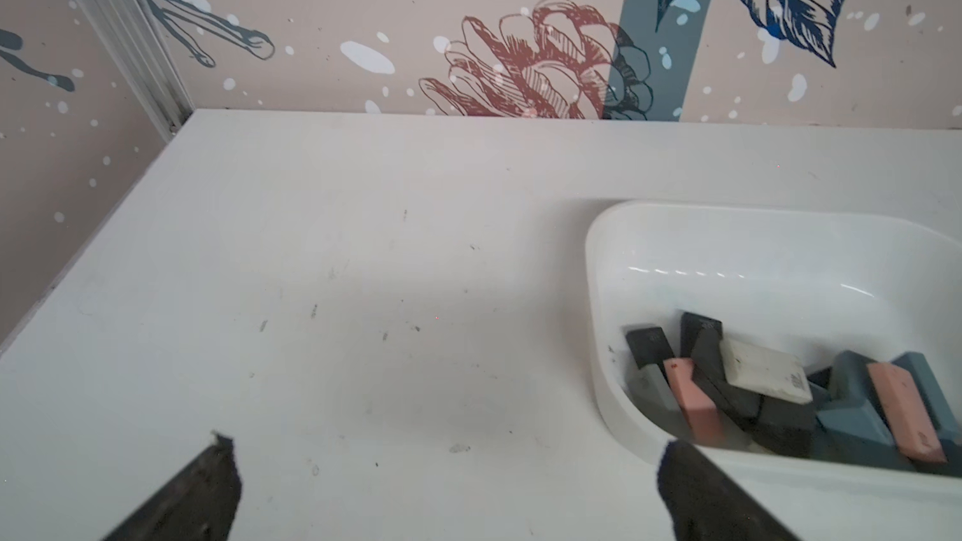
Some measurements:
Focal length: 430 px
1. What's the actual width across the eraser at 793,393 in meters?
The eraser at 793,393 measures 0.028 meters across.
2. What's the distance to the eraser at 793,393 from the camera position in meters?
The eraser at 793,393 lies at roughly 0.244 meters from the camera.
